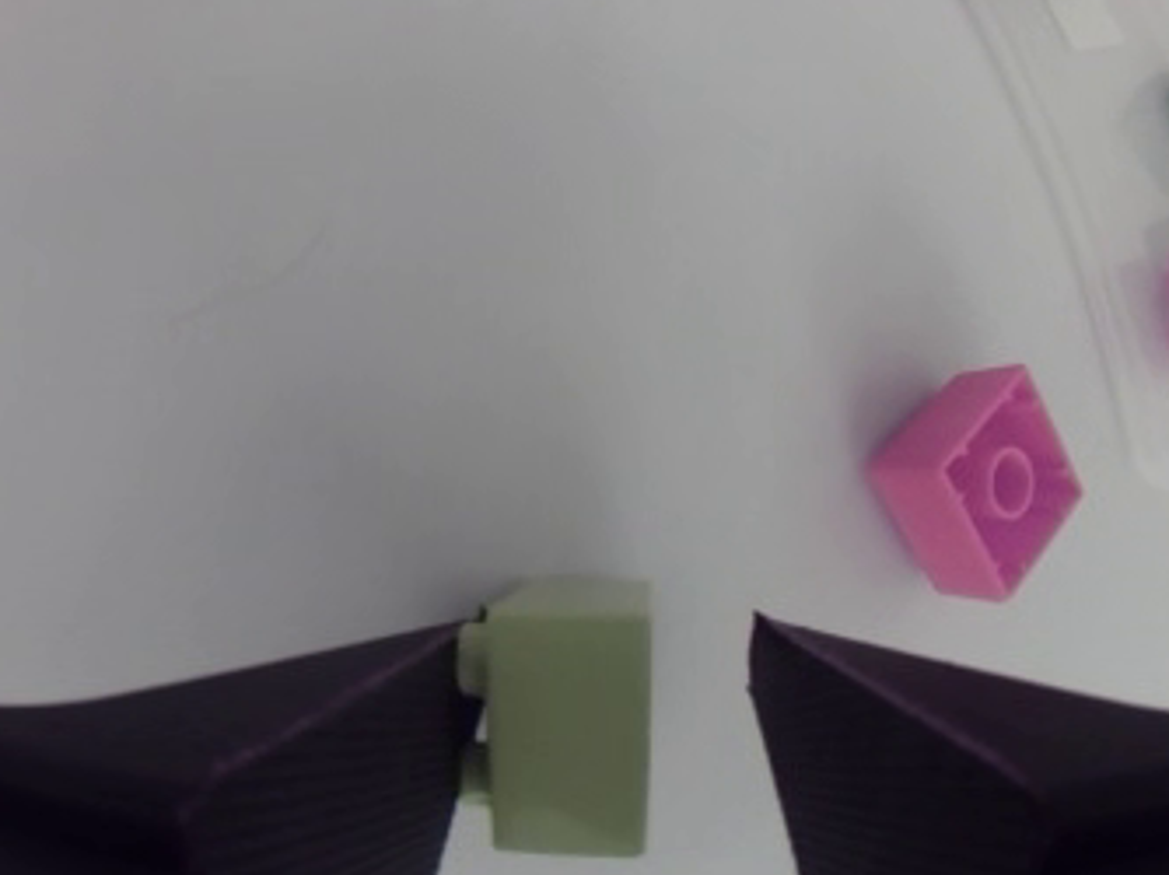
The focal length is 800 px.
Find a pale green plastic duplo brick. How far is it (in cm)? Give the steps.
Position in the image: (558, 649)
Endpoints: (488, 717), (649, 717)
Size in pixels = 649 − 488 = 161 px
Actual size ≈ 1.9 cm
Distance = focal length × actual size / size in pixels = 800 × 1.9 / 161 = 9.4 cm
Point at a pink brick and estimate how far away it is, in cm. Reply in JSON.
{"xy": [978, 484], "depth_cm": 13.2}
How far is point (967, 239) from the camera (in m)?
0.16
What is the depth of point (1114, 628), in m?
0.18
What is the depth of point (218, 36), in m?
0.10
